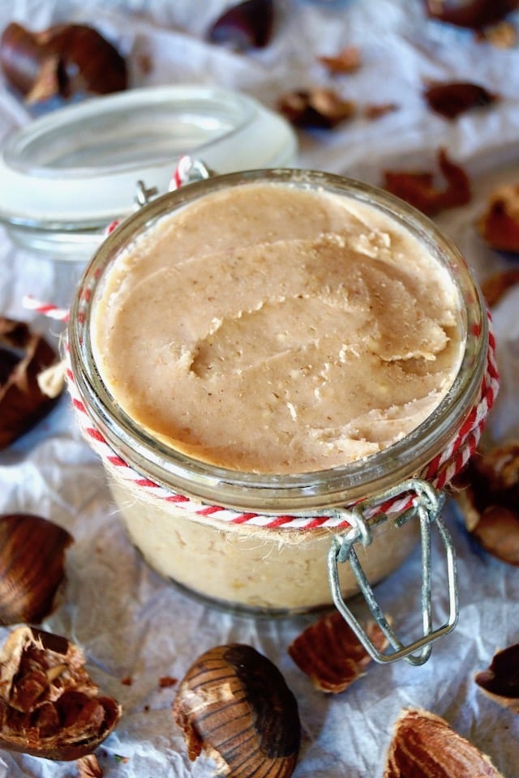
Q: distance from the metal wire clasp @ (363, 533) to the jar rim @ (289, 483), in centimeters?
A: 1.7
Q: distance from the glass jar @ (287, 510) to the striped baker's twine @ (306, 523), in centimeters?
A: 0.5
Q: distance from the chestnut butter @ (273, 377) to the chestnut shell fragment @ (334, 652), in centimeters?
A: 7.0
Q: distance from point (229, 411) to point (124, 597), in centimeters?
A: 7.5
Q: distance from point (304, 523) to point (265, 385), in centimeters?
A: 3.0
